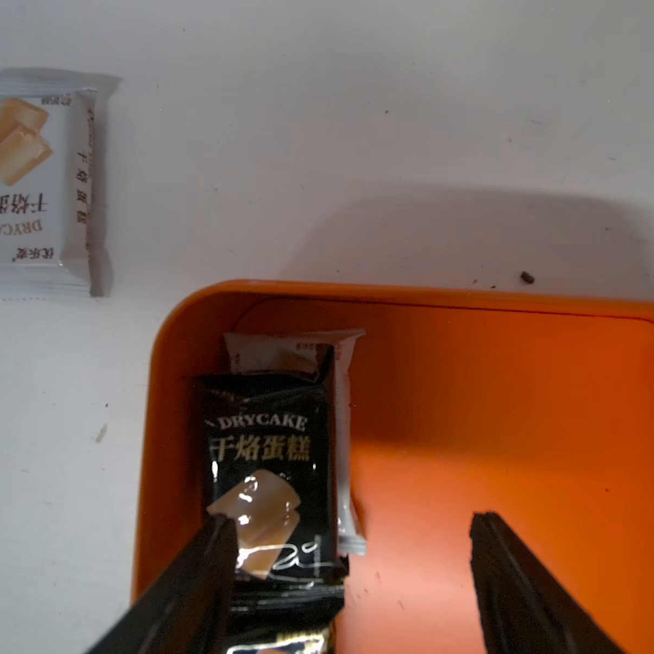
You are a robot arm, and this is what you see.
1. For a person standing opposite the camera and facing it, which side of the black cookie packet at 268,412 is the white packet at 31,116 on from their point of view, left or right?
right
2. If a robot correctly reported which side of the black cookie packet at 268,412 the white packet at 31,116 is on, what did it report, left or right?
left
